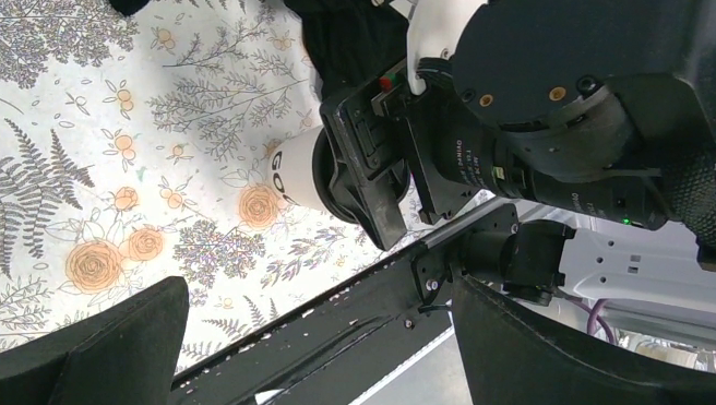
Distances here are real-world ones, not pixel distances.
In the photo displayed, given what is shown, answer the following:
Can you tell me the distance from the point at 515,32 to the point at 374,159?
0.379 ft

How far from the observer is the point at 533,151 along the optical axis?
0.16 meters

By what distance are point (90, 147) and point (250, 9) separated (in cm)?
18.8

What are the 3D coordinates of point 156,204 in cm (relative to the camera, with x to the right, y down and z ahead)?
(-16.6, 0.2, 37.6)

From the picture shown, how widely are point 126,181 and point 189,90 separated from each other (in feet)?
0.31

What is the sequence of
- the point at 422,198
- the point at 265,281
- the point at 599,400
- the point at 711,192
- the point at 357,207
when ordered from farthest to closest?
the point at 265,281 → the point at 357,207 → the point at 422,198 → the point at 711,192 → the point at 599,400

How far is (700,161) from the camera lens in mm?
151

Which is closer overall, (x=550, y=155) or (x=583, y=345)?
(x=583, y=345)

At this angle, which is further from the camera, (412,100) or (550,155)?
(412,100)

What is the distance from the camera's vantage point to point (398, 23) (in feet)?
1.54

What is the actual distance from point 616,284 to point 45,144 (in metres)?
0.49

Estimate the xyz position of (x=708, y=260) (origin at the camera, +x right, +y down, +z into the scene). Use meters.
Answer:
(0.125, 0.021, 0.173)

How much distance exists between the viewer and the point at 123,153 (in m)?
0.36

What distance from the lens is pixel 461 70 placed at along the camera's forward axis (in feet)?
0.52

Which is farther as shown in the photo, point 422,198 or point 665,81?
point 422,198

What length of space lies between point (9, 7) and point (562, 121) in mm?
366

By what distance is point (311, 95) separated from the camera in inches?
18.36

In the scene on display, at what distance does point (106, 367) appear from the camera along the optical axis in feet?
0.29

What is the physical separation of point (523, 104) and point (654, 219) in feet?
0.31

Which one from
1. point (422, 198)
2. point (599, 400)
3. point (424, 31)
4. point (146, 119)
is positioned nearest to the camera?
point (599, 400)

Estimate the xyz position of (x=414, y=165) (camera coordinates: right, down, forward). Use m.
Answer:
(0.030, -0.020, 0.258)

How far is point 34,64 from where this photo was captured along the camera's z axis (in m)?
0.32

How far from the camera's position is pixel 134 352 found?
102 mm
